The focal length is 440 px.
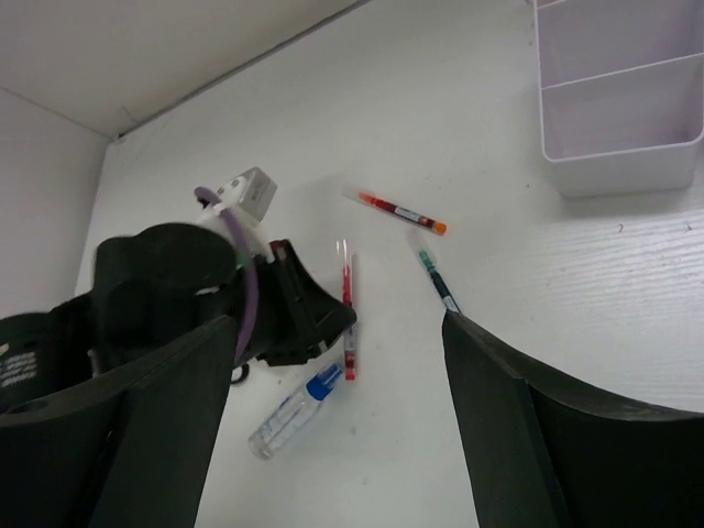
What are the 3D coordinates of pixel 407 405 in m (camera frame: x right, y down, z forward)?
(0.049, 0.125, 0.394)

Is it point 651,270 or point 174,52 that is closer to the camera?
point 651,270

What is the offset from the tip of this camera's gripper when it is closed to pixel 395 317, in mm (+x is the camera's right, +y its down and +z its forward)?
(45, 30, 275)

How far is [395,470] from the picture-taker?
15.11 inches

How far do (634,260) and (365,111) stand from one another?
13.03 inches

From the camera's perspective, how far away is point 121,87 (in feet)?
2.54

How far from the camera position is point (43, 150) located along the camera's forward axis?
833 millimetres

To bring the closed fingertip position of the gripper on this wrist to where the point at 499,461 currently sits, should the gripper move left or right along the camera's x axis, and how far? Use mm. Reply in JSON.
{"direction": "right", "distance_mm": 37}

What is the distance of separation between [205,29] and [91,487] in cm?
72.4

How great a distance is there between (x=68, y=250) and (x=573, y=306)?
0.89 metres

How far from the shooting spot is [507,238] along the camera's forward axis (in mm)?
385

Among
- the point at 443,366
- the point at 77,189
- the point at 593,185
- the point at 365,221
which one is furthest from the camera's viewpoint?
the point at 77,189

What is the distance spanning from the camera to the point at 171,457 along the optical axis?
0.10m

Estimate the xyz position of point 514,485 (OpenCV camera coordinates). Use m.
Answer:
(0.031, 0.043, 0.084)

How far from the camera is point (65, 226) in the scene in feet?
2.77

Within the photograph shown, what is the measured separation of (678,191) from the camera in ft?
1.06

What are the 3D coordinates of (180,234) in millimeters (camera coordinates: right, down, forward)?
(-95, -18, 238)

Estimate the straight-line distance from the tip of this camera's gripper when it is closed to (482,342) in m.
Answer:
0.05

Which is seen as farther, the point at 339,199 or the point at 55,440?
the point at 339,199

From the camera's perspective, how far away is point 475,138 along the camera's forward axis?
43.0 centimetres

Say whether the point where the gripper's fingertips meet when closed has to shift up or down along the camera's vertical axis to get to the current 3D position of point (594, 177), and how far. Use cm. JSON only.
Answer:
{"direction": "up", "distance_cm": 8.7}

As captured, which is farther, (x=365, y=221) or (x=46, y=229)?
(x=46, y=229)

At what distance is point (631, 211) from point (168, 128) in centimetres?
73.0

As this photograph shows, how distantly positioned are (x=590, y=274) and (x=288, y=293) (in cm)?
23.7

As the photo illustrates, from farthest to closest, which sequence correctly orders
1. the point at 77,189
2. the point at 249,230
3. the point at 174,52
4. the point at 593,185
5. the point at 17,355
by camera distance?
the point at 77,189 > the point at 174,52 > the point at 593,185 > the point at 249,230 > the point at 17,355

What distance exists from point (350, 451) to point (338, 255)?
0.20m

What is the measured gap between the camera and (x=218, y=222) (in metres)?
0.27
